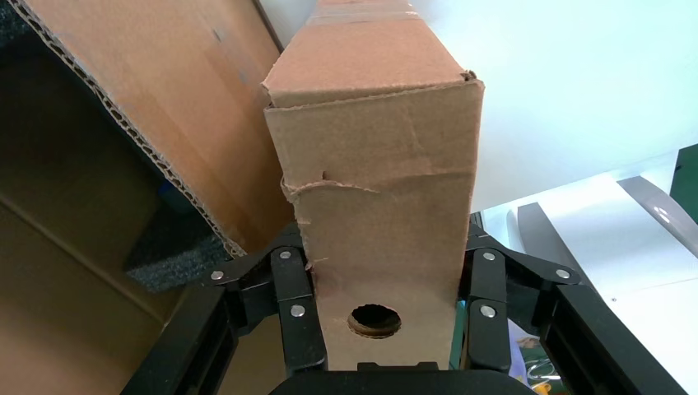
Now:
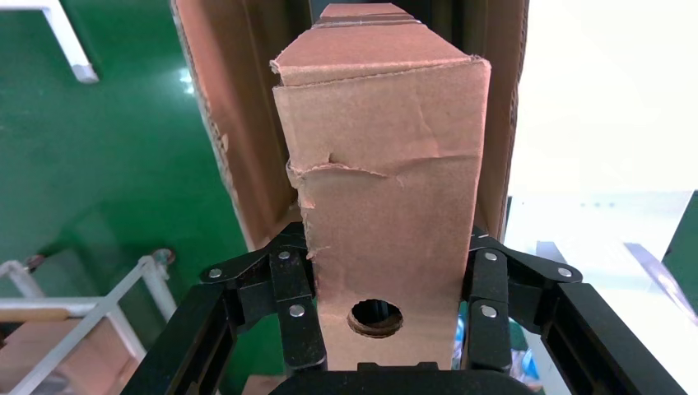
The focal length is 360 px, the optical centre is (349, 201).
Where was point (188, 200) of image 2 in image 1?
hidden
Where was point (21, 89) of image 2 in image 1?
out of view
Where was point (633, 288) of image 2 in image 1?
[635, 238]
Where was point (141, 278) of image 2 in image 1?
hidden
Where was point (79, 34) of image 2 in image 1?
out of view
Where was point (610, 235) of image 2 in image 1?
[599, 175]
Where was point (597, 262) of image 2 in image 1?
[589, 215]
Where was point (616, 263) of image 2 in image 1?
[612, 210]
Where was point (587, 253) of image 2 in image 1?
[576, 206]
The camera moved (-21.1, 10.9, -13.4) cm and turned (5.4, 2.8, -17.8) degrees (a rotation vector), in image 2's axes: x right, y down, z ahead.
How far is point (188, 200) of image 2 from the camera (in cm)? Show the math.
Same point in image 1: hidden, so can't triangulate
Depth ≈ 146.2 cm
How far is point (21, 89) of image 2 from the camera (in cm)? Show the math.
Same point in image 1: out of view, so can't triangulate
Depth ≈ 127.3 cm
